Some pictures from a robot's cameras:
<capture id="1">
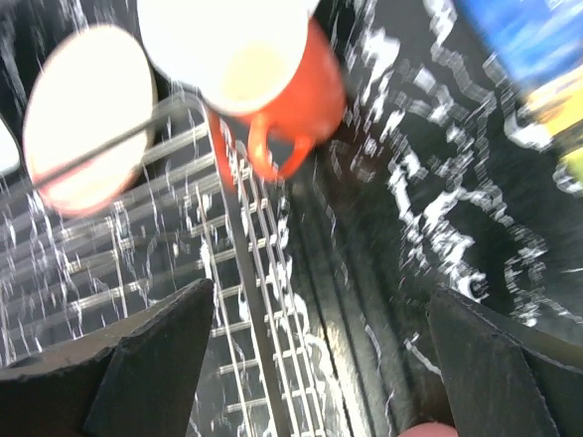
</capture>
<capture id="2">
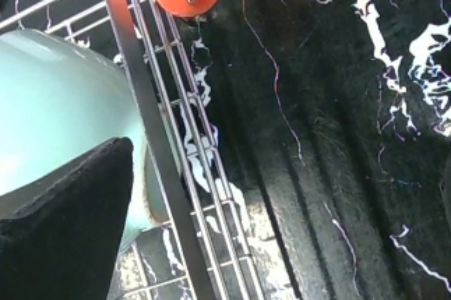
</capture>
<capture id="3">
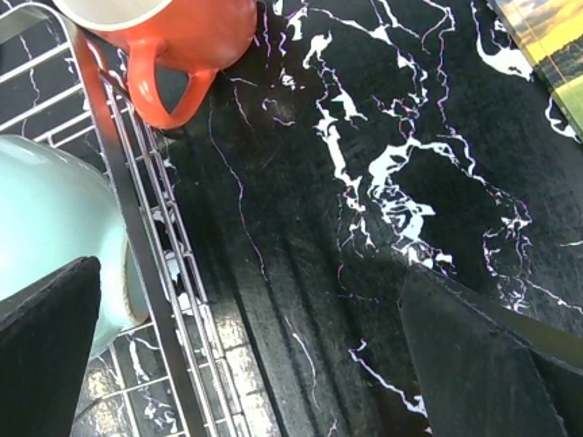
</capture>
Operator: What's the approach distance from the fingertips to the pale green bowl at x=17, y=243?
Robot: about 3.7 cm
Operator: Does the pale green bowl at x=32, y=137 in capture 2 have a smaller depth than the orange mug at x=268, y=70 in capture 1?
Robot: yes
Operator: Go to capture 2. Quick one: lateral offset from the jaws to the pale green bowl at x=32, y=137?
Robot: left: 8.9 cm
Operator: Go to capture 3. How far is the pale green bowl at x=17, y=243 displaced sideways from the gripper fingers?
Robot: left: 8.7 cm
